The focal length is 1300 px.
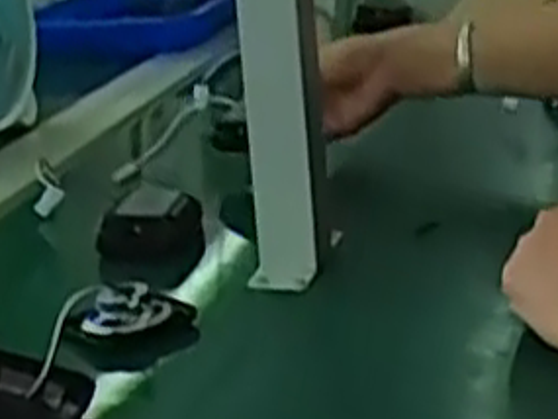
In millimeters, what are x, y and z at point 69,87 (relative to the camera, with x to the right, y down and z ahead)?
(-237, -139, 1469)

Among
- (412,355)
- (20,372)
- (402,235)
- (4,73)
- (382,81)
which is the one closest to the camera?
(20,372)

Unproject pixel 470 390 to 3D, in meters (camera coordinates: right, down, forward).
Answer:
(0.108, 0.102, 0.735)

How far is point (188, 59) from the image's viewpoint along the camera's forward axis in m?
1.369

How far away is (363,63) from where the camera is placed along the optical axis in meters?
1.045

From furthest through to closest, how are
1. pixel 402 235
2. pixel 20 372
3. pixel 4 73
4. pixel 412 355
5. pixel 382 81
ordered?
pixel 4 73, pixel 382 81, pixel 402 235, pixel 412 355, pixel 20 372

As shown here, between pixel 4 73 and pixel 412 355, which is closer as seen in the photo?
pixel 412 355

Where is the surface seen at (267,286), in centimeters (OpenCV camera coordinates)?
(-0.8, 5.1, 86.0)

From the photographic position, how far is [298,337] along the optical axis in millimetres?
820

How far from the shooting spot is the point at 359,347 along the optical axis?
0.805 m

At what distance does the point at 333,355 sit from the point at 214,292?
0.095 m

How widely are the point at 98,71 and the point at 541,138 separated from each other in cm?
53.6

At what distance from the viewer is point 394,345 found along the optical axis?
797 mm

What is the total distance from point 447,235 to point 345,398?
153mm

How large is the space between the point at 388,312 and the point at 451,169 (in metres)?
0.331

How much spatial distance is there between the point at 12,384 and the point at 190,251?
0.267 metres

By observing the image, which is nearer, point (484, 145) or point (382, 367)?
point (382, 367)

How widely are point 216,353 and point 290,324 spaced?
53mm

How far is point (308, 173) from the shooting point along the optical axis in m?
0.900

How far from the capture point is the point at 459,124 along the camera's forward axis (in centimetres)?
110.0

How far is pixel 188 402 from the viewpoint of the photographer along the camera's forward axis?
30.17 inches

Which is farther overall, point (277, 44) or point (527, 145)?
point (527, 145)

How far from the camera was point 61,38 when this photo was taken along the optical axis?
141.7 cm
